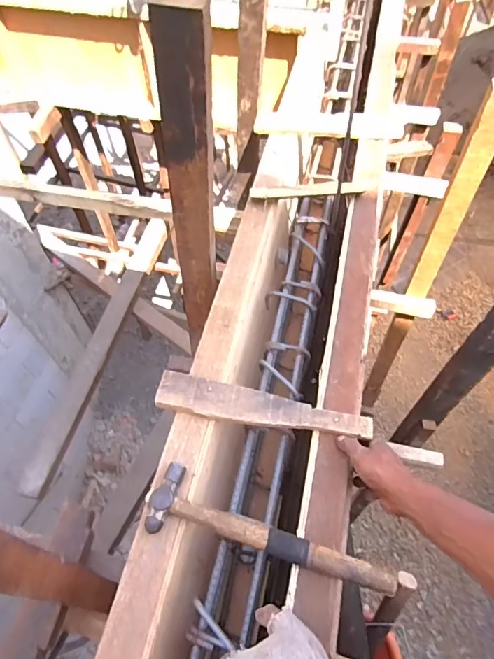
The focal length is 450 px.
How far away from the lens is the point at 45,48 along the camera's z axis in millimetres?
1729

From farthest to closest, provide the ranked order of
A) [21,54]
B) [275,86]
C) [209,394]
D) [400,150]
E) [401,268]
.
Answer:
[401,268]
[400,150]
[21,54]
[275,86]
[209,394]

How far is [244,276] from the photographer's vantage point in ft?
2.831

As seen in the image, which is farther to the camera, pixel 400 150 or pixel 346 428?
pixel 400 150

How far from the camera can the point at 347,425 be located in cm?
65.9

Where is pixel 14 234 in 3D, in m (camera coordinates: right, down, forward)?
(-1.253, -0.514, 2.399)

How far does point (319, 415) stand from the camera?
66.7cm

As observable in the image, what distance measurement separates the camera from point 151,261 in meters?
2.832

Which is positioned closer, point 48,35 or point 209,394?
point 209,394

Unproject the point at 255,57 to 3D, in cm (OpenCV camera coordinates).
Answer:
(2.0, -63.0, 103.0)

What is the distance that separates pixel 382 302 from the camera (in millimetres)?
1559

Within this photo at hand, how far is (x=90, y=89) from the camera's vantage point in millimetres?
1916

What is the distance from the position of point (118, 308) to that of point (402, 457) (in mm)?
1682

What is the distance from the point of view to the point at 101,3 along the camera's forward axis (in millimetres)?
1583

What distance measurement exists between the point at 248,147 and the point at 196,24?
73.2cm

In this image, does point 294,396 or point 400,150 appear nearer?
point 294,396

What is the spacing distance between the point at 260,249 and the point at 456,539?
1.997 feet

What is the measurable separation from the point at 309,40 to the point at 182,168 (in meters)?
1.030

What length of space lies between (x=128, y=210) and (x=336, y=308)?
0.981m

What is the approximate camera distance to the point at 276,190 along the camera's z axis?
3.082ft

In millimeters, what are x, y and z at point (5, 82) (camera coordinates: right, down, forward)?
(-1006, -1032, 1860)

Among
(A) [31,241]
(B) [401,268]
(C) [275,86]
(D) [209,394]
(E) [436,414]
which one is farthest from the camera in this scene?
(A) [31,241]

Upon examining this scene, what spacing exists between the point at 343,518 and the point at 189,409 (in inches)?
10.85
